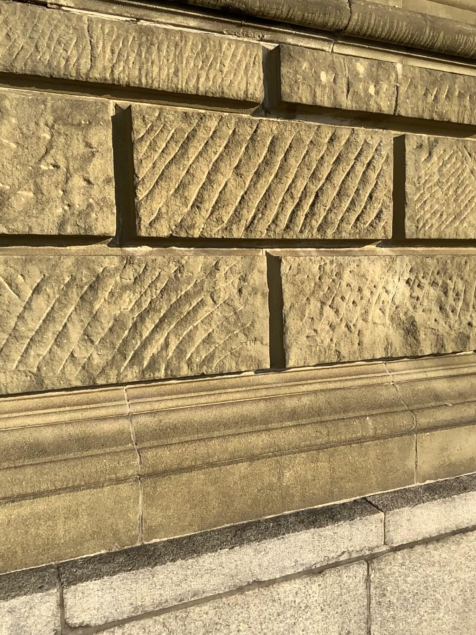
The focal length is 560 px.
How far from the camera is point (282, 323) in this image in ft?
7.20

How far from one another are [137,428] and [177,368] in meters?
0.25

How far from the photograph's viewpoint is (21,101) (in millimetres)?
1742

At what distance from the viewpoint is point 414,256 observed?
246 cm

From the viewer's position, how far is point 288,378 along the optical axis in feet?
7.45

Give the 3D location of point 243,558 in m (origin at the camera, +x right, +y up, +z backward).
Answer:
(0.02, -0.81, -1.89)

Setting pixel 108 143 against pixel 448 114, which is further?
pixel 448 114

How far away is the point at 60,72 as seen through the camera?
5.90 ft

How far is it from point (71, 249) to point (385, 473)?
4.97 ft

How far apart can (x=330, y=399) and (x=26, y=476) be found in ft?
3.88

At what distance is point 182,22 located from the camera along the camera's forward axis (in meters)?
2.01

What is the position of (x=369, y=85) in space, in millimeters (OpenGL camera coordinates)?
(531, 934, -2251)

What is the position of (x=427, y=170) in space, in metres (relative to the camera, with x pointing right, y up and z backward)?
(0.82, 0.64, -2.42)

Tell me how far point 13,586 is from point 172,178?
1.38m

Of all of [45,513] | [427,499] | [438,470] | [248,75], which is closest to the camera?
[45,513]

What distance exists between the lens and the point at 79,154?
5.95ft

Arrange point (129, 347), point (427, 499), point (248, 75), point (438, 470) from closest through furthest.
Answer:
point (129, 347) → point (248, 75) → point (427, 499) → point (438, 470)

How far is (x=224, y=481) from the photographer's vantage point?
6.57 feet

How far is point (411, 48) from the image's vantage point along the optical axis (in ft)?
7.94

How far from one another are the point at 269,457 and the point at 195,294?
66cm

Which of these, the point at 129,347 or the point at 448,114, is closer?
the point at 129,347

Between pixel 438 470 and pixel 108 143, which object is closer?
pixel 108 143

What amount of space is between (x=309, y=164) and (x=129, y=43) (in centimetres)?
78
